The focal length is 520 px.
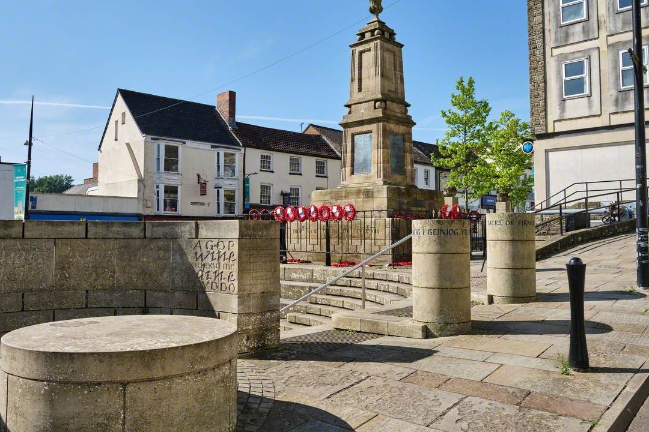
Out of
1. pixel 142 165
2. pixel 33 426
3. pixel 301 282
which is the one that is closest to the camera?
pixel 33 426

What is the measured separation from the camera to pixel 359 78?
16322mm

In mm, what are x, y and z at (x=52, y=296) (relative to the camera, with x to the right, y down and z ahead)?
(-3393, 1007, 6383)

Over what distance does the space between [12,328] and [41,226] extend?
4.13 ft

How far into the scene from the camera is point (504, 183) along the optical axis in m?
33.5

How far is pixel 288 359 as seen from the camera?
602 centimetres

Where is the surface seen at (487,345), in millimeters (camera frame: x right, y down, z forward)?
(1975, 1567, 6324)

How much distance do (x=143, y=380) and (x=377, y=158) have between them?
42.9ft

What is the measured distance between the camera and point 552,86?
85.2 ft

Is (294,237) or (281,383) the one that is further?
(294,237)

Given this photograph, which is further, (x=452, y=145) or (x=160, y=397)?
(x=452, y=145)

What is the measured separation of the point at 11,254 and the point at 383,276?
8013 millimetres

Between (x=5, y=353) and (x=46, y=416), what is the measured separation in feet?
1.87

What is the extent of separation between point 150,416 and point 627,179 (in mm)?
24766

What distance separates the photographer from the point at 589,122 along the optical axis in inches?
976

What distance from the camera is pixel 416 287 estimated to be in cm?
712

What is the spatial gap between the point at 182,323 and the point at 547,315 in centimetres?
592

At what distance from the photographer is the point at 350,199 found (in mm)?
15912

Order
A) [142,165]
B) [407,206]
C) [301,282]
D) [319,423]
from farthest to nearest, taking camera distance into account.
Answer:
[142,165], [407,206], [301,282], [319,423]

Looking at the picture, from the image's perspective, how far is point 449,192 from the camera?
16.8 meters

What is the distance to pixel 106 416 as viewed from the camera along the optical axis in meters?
3.15

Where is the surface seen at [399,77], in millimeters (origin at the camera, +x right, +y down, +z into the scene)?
(2401, -4438, 16411)
